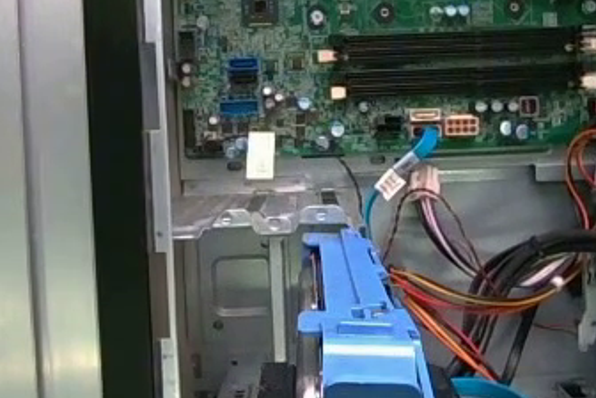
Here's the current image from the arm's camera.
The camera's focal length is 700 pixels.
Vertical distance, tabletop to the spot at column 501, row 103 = 2 centimetres
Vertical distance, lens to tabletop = 42 centimetres
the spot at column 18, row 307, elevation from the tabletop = 0 centimetres
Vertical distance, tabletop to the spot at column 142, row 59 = 17 centimetres
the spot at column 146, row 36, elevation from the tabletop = 16 centimetres
